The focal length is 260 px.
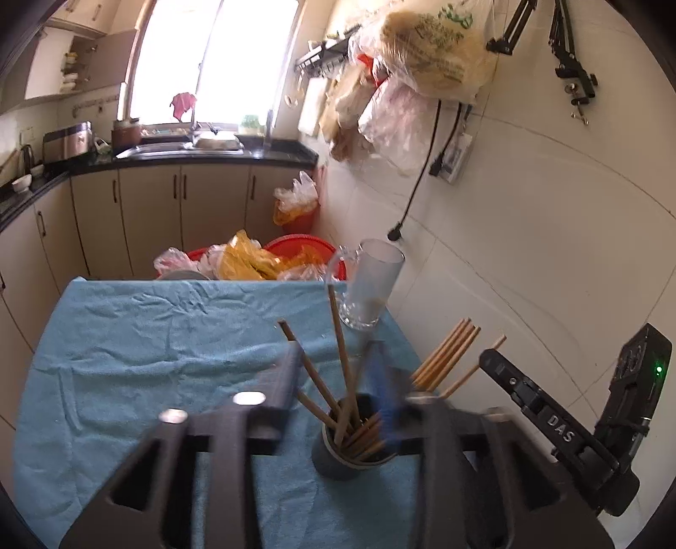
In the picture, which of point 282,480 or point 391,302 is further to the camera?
point 391,302

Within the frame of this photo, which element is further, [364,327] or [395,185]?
[395,185]

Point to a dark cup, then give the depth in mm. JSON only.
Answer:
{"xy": [338, 458], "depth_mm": 198}

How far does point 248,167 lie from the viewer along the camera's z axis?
1.174 metres

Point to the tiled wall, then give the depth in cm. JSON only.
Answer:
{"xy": [549, 254], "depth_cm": 30.8}

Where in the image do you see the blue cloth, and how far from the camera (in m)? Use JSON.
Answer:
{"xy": [148, 338], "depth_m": 0.326}

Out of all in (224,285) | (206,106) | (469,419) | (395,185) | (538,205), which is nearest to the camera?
(469,419)

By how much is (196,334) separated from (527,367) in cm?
55.7

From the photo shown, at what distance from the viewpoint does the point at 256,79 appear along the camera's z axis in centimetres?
131.6

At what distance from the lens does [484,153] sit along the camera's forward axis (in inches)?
15.95

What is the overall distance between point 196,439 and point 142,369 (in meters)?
0.324

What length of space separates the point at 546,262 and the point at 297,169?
4.012 ft

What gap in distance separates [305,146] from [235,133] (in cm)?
54.0

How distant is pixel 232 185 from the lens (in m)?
1.194

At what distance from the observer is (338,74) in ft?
3.188

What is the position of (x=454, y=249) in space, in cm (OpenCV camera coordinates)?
(25.0, -6.7, 50.7)

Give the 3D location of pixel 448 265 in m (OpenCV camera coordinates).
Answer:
(0.243, -0.034, 0.526)

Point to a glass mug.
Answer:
(372, 283)

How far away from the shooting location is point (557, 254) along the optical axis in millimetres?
294

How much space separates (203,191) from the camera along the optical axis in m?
1.157

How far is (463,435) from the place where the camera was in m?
0.067
